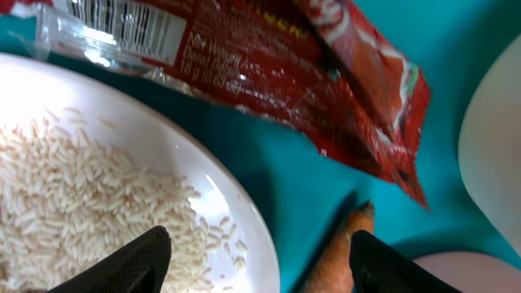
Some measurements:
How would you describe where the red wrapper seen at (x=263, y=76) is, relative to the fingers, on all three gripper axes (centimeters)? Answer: Looks like 0 centimetres to the right, 6 centimetres up and 1 centimetre forward.
